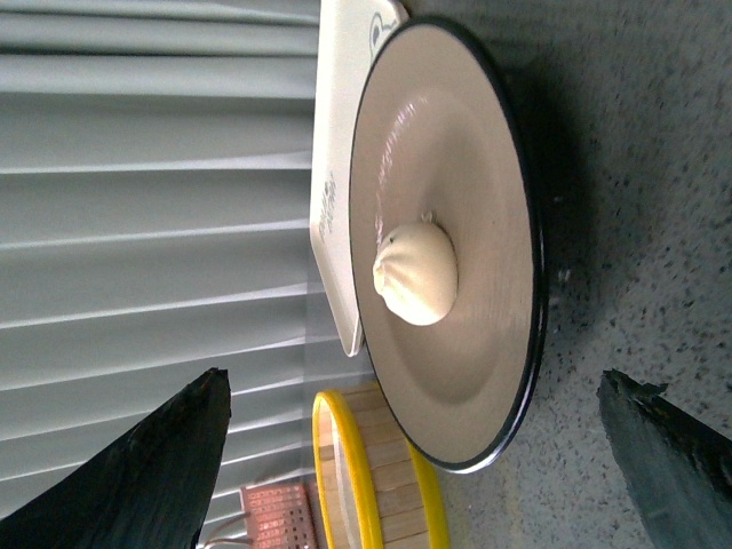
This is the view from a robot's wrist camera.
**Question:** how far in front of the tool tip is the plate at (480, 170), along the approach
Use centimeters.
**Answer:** 13.3 cm

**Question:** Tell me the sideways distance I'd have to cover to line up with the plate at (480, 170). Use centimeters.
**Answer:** 4.5 cm to the right

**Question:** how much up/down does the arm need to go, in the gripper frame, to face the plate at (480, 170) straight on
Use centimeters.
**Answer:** 0.8 cm up

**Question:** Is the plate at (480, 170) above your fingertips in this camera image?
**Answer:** yes

